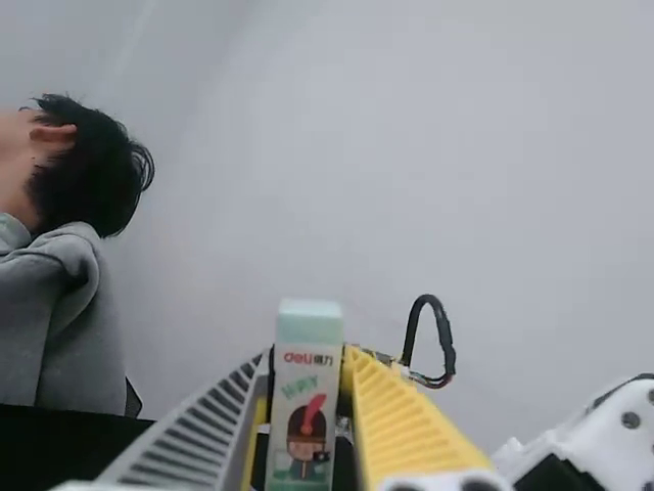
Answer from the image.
> Measure how far the point at (x=525, y=155) and the point at (x=493, y=368) are from each other.
(a) 47 cm (b) 31 cm
(b)
> what's the real distance the point at (x=580, y=259) to the point at (x=546, y=34)
(a) 34 cm (b) 16 cm (c) 7 cm
(a)
> How much distance separates the camera from the point at (x=493, y=368)?
(a) 42 cm (b) 66 cm
(b)
> How far is it from the point at (x=538, y=287) over to the point at (x=319, y=33)?
(a) 61 cm (b) 38 cm
(a)
> Is the point at (x=538, y=287) nearer than 100 cm to the camera or not?
(a) No (b) Yes
(b)
